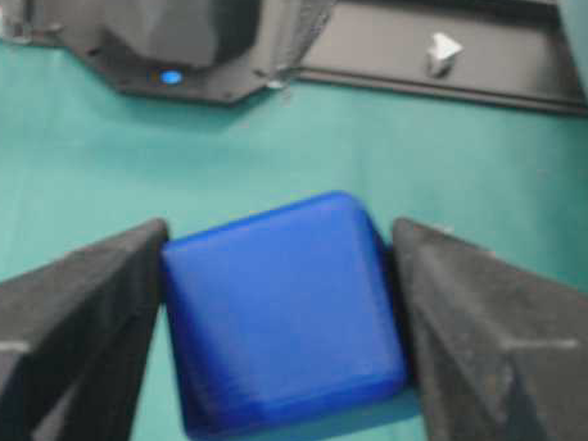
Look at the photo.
How much larger is the depth of the surface at (509, 23) than that of the surface at (401, 341)? Measure in millimetres. Roughly is fine. Answer in a sentence.
Answer:
The camera's distance to the surface at (509, 23) is greater than its distance to the surface at (401, 341) by 548 millimetres.
Looking at this photo, what's the depth of the surface at (25, 430)? Measure in millimetres. Roughly is fine. Answer in a sentence.
Answer:
The surface at (25, 430) lies at roughly 88 millimetres from the camera.
What is the distance between the camera and the surface at (411, 296)? Measure in millimetres. Roughly is fine. Answer in a sentence.
Answer:
The surface at (411, 296) appears at a camera distance of 130 millimetres.
Checking: how far is the surface at (259, 227) from my camera right now? Measure in millimetres. Roughly is fine. Answer in a sentence.
Answer:
From the viewpoint of this photo, the surface at (259, 227) is 141 millimetres away.
